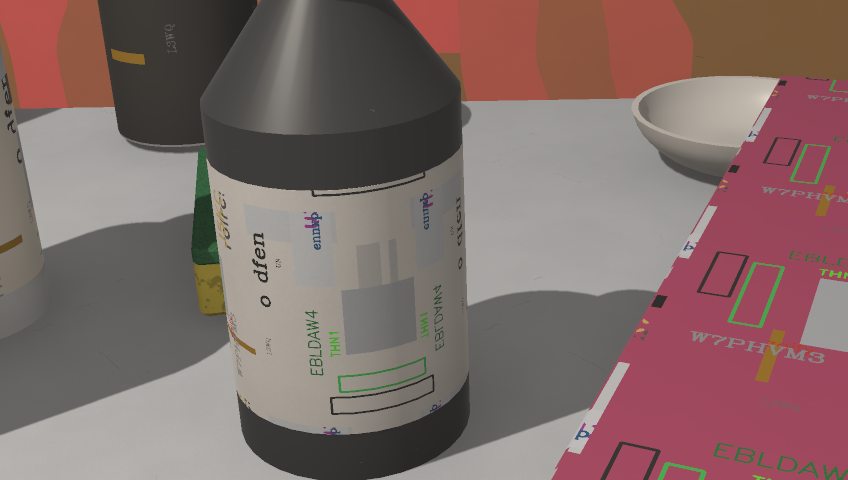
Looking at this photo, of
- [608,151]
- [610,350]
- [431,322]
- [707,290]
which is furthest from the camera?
[608,151]

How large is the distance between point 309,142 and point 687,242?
0.103 meters

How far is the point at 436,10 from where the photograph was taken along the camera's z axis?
0.814 metres

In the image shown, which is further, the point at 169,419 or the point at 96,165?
the point at 96,165

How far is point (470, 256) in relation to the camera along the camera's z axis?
1.408 feet

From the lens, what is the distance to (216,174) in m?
0.287

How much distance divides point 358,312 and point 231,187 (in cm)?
4.4

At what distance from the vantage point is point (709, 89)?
0.537 metres

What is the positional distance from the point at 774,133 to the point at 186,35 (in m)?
0.272

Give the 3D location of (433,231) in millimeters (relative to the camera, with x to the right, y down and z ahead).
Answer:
(2, -2, 288)

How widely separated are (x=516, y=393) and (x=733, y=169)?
0.093 m

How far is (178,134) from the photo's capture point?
53.7 centimetres

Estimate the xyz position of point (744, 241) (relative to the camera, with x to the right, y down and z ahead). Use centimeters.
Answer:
(8.3, 0.0, 29.8)

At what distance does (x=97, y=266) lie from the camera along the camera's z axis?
43.4cm

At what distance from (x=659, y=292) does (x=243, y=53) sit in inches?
4.56

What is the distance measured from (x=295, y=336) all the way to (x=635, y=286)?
0.155 metres

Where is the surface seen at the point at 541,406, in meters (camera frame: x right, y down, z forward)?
(0.034, 0.049, 0.336)

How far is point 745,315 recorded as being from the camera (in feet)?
0.860

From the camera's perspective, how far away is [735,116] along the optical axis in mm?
533

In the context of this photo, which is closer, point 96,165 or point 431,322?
point 431,322

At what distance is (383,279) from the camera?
0.284 metres

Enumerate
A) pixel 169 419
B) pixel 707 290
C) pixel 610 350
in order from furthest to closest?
pixel 610 350
pixel 169 419
pixel 707 290

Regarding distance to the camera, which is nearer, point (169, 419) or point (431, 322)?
point (431, 322)
